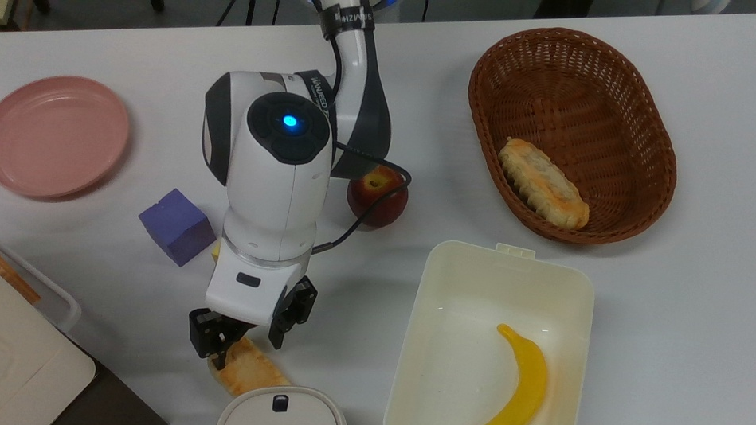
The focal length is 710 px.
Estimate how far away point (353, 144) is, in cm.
68.2
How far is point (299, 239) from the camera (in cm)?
65.3
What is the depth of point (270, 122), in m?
0.58
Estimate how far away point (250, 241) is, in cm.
64.2
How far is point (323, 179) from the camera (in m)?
0.60
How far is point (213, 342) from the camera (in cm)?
78.4
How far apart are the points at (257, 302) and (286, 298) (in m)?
0.08
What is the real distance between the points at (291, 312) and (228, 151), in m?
0.26
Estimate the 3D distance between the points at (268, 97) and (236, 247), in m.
0.14
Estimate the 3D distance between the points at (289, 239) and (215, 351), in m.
0.21
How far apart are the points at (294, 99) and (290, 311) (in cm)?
30.8
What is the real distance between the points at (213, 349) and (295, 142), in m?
0.31
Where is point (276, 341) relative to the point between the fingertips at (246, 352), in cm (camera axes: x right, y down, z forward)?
3.5, -1.3, 0.5
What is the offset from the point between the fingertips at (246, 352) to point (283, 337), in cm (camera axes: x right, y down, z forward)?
4.3, -1.7, 0.9
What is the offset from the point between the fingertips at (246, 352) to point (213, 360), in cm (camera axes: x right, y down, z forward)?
-2.7, 0.5, -4.2
